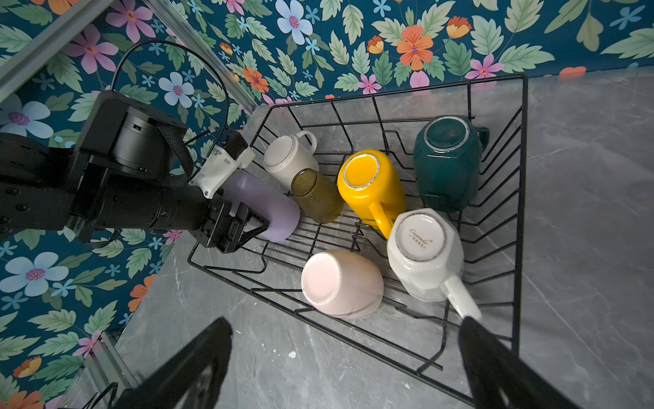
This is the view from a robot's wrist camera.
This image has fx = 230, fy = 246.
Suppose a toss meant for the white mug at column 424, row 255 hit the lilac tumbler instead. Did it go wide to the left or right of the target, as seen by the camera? left
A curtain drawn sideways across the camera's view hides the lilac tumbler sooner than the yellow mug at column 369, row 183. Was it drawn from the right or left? left
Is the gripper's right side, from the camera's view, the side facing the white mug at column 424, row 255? yes
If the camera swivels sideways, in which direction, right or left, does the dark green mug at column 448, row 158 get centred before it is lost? right
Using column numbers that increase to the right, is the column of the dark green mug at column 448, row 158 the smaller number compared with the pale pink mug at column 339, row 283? no
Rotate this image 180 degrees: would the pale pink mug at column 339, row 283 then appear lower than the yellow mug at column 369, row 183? no
